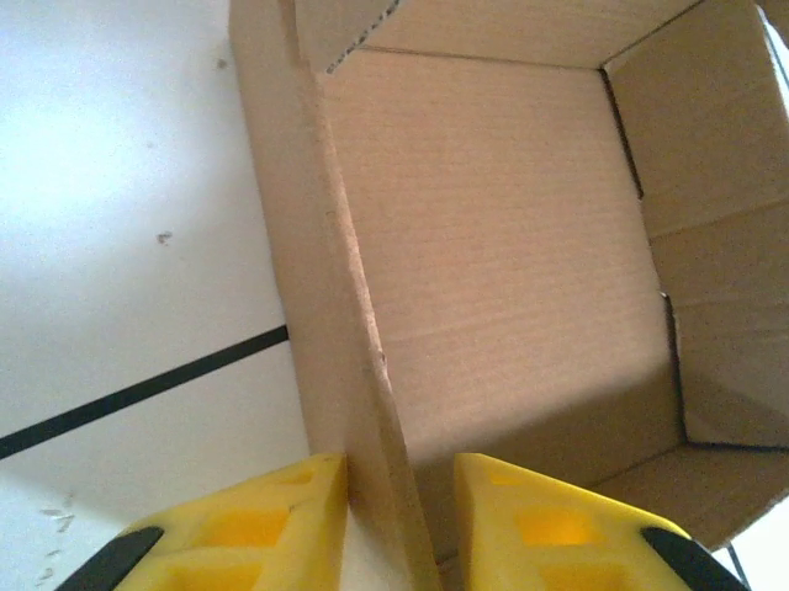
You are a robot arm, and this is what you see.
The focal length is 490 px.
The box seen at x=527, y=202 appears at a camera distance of 16 cm.
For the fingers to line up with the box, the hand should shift 4 cm to the right.
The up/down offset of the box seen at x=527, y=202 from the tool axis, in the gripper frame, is 3 cm up.
